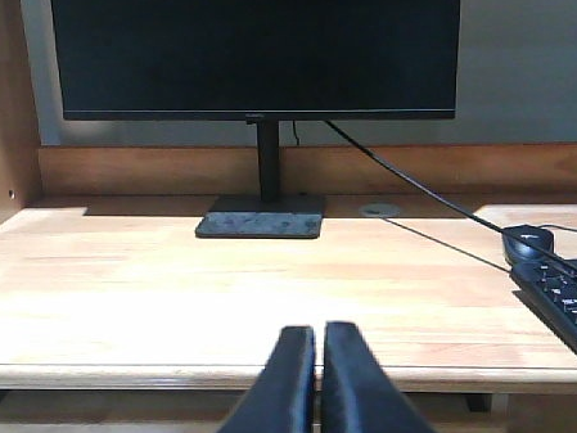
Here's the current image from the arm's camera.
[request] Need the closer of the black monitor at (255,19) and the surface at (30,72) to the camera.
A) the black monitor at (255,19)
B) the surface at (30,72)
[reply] A
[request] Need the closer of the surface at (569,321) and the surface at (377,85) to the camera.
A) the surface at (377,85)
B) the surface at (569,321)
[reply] B
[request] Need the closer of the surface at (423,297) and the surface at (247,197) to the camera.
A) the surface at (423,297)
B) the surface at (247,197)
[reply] A
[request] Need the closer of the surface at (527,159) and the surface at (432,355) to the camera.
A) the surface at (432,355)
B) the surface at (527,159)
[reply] A
